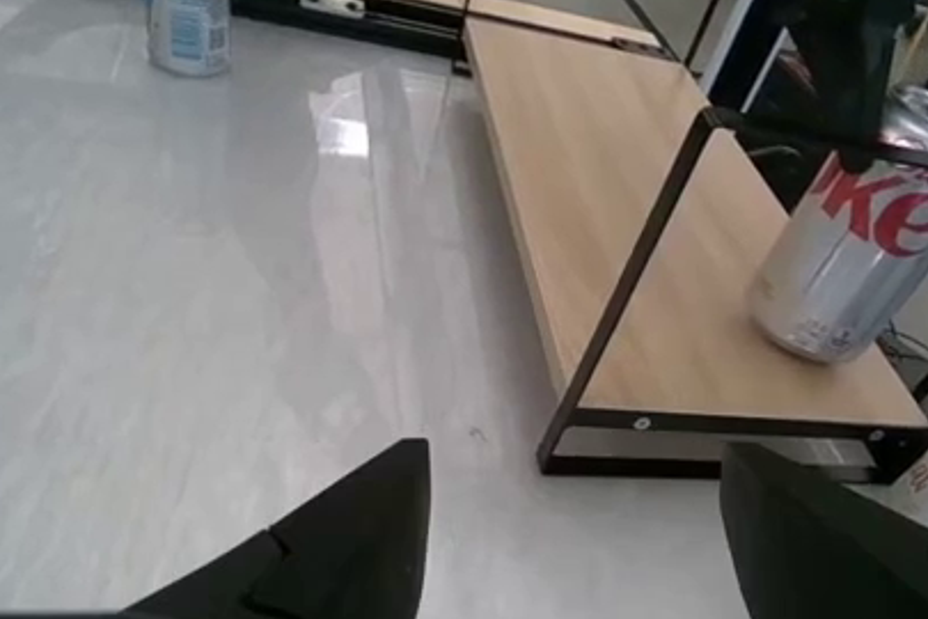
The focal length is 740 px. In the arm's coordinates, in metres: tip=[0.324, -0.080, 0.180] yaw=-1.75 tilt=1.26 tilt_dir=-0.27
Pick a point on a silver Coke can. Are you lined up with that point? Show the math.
Silver Coke can: at (848, 251)
Going straight down, the gripper lands: below the picture
Error right in the picture ≈ 0.160 m
Error up in the picture ≈ 0.210 m
Picture right, in the arm's axes = (cos(yaw), sin(yaw)) = (cos(-1.75), sin(-1.75)) = (-0.178, -0.984)
Picture up, in the arm's axes = (-sin(yaw), cos(yaw)) = (0.984, -0.178)
Move = error right × picture right + error up × picture up = 0.160 × (-0.178, -0.984) + 0.210 × (0.984, -0.178) = (0.178, -0.195) m
Target = tip + move = (0.324, -0.080) + (0.178, -0.195) = (0.502, -0.275) m
Distance to move = √(0.178² + (-0.195)²) = 0.264 m
Lined up (within 0.02 m)? 0.264 ≥ 0.02, so no
